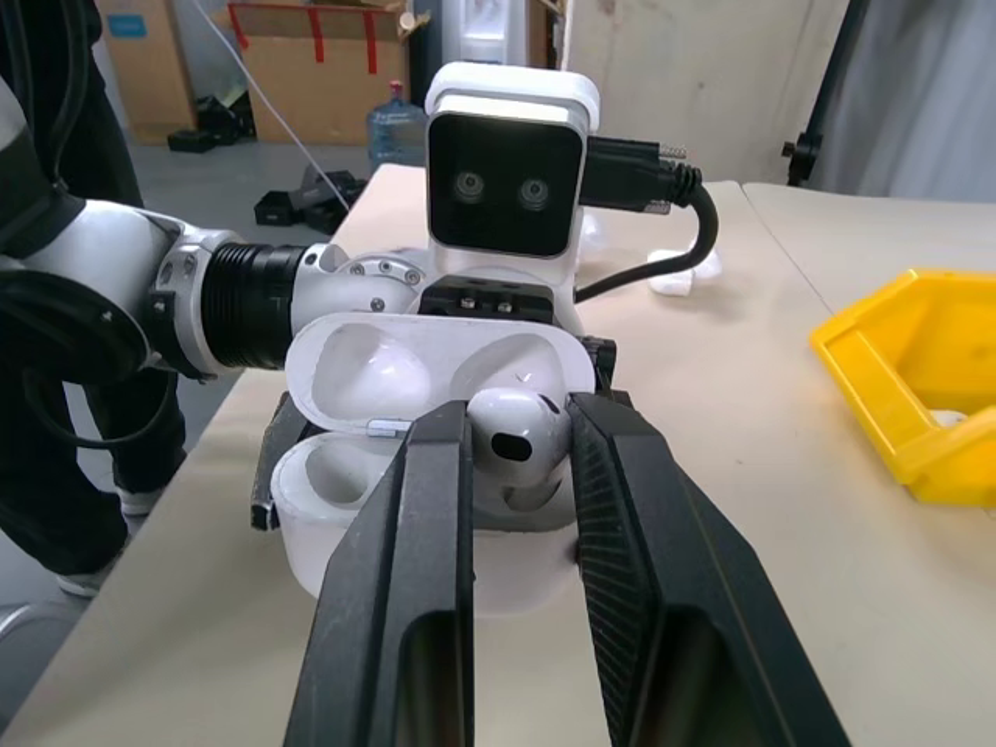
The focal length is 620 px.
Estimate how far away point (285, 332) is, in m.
0.248
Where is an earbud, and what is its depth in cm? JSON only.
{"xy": [520, 428], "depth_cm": 9.4}
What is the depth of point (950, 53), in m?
0.927
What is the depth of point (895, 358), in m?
0.371
